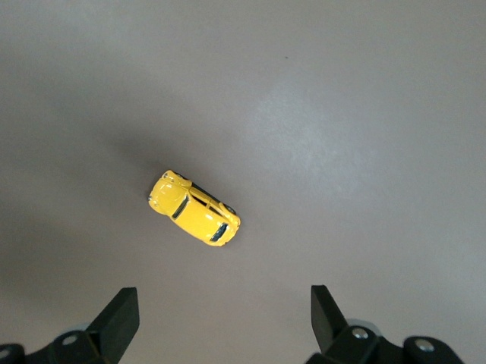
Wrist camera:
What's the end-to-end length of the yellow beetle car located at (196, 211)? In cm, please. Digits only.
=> 10.1
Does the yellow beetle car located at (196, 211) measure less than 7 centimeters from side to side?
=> yes
